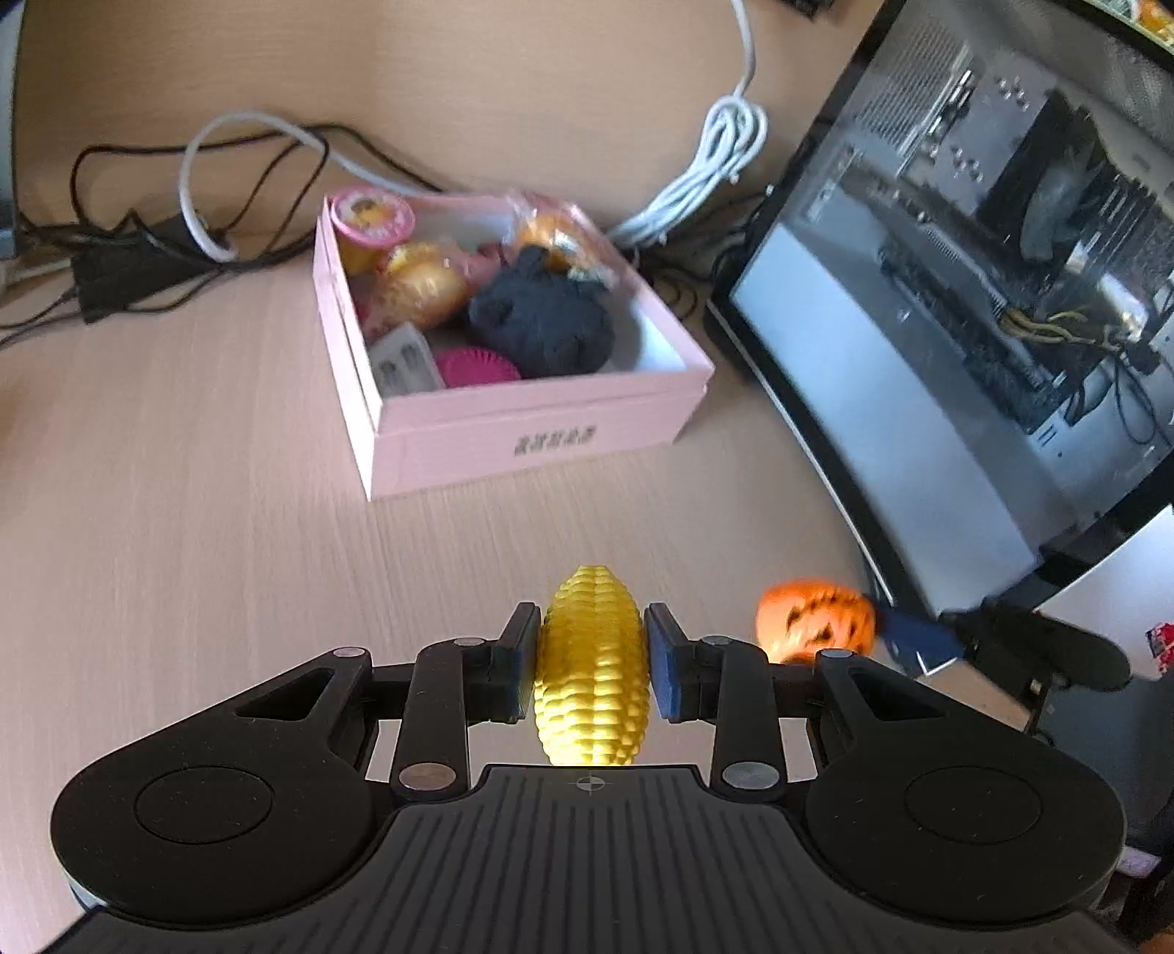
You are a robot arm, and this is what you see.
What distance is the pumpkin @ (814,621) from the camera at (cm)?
20.6
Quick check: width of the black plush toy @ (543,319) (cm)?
8.4
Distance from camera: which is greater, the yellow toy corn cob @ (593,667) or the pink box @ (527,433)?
pink box
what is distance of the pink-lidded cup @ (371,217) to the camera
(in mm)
290
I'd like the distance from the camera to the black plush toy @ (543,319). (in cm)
29.7
